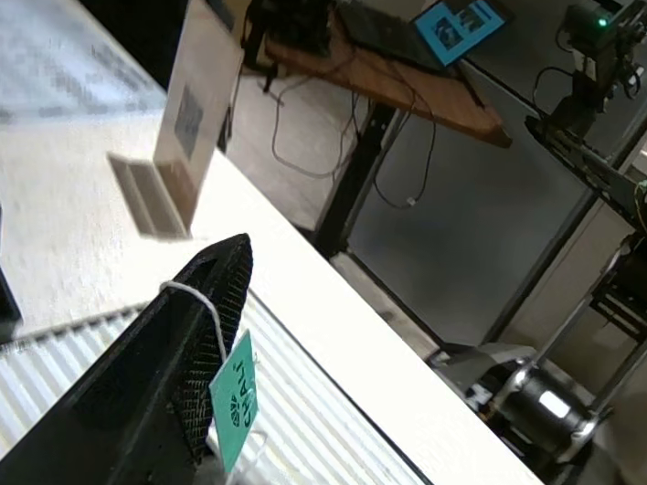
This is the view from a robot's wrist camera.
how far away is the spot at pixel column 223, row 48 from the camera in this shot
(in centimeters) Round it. The camera is 42 cm from the spot at pixel column 223, row 48.
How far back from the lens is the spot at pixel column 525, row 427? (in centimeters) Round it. The camera is 102 cm from the spot at pixel column 525, row 427.
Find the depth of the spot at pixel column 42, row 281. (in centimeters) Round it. 40 cm from the camera.
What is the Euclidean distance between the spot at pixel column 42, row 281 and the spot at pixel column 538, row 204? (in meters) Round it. Estimated: 1.18 m.
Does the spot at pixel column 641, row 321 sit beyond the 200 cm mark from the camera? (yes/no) no
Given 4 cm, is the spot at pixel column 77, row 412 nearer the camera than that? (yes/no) no
